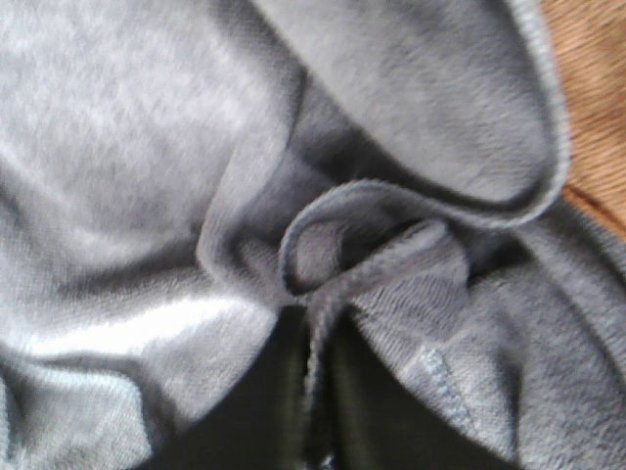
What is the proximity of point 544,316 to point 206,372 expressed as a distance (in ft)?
0.36

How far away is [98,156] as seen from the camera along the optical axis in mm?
153

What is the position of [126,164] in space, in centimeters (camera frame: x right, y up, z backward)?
(-5.9, 1.6, -15.5)

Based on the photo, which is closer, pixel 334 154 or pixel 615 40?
pixel 615 40

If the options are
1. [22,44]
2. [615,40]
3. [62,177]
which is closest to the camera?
[615,40]

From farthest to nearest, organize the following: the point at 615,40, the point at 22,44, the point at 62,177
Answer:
the point at 62,177, the point at 22,44, the point at 615,40

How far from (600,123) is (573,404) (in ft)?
0.25

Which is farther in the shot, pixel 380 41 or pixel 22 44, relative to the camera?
pixel 22 44

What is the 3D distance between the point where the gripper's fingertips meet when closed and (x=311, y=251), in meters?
0.04

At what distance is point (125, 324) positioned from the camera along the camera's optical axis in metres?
0.16

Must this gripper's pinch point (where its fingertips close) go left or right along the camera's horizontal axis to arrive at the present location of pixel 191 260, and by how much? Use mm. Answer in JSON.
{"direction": "left", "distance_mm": 41}

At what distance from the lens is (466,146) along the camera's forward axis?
113mm

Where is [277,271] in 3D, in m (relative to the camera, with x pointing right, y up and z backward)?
(-0.011, -0.019, -0.158)

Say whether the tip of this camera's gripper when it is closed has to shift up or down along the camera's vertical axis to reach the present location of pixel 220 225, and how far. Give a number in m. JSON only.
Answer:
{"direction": "up", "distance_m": 0.028}

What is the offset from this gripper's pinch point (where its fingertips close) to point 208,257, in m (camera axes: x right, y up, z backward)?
(-0.033, 0.018, -0.036)

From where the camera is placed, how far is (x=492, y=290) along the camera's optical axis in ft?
0.46

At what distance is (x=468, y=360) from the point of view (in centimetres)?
15.1

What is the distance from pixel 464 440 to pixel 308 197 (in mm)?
99

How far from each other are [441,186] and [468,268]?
0.101 feet

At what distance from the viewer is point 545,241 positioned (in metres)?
0.12

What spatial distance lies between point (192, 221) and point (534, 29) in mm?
114

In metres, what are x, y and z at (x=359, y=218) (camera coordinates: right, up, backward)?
(0.015, -0.002, -0.150)

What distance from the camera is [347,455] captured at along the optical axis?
0.210 ft

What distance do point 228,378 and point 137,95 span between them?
10.0 centimetres

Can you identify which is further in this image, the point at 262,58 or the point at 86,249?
the point at 86,249

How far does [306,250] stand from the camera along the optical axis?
0.512 ft

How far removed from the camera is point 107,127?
15.0 cm
